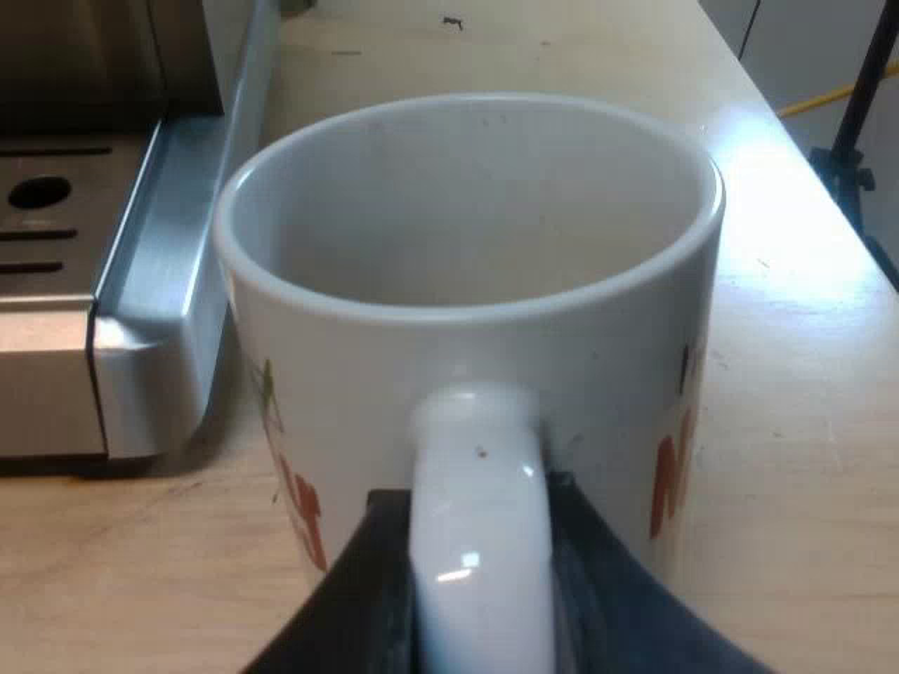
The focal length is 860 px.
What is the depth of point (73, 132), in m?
0.31
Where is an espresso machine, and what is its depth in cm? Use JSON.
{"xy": [132, 98], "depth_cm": 31.8}
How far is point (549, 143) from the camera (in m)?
0.17
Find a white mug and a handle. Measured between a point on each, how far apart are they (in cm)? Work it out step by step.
White mug: pixel (469, 274), depth ≈ 19.0 cm
Handle: pixel (479, 534), depth ≈ 9.4 cm
Difference in the image plane ≈ 3.7 cm
Depth difference = 19.0 − 9.4 = 9.6 cm
Distance = √(difference in the image plane² + depth difference²) = √(3.7² + 9.6²) = 10.3 cm
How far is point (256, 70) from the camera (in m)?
0.38
